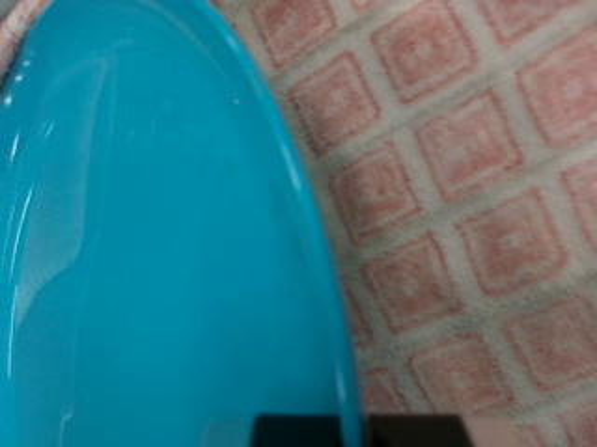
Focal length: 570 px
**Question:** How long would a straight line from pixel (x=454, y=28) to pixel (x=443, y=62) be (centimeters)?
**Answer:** 0.7 cm

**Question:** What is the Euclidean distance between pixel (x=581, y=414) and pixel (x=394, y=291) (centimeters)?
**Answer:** 4.4 cm

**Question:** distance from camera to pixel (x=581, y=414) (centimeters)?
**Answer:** 11.6 cm

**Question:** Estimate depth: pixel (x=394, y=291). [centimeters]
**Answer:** 12.5 cm

